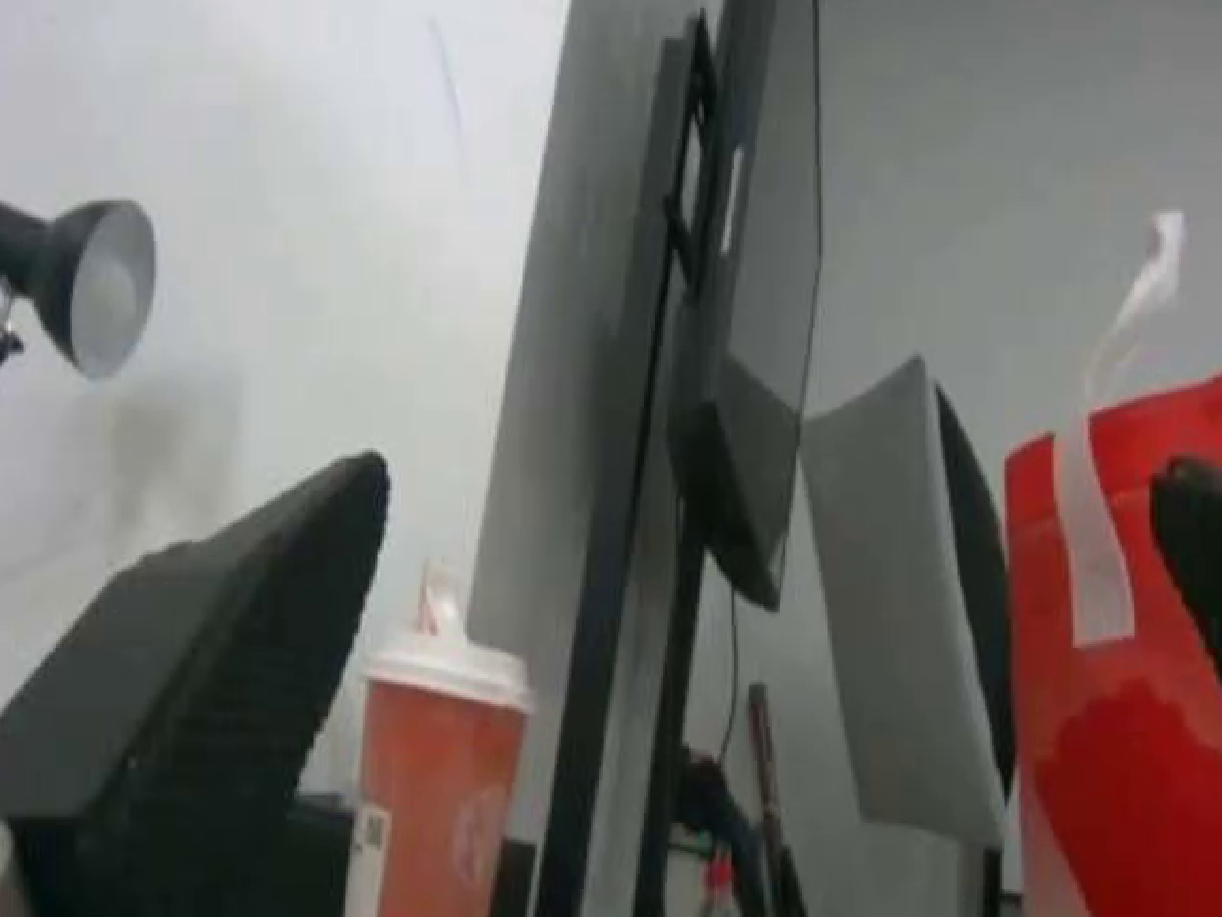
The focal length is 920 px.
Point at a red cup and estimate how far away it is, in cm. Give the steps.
Position in the image: (447, 710)
Edge pixels: (351, 866), (493, 883)
Span in the image = sqrt((493 - 351)^2 + (883 - 866)^2) = 143 px
Real span: about 6.4 cm
Distance from the camera = focal length * real span / span in the image = 920 * 6.4 / 143 = 41.2 cm
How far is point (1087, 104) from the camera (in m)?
2.874
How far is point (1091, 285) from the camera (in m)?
2.774
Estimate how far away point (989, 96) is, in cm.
294.0
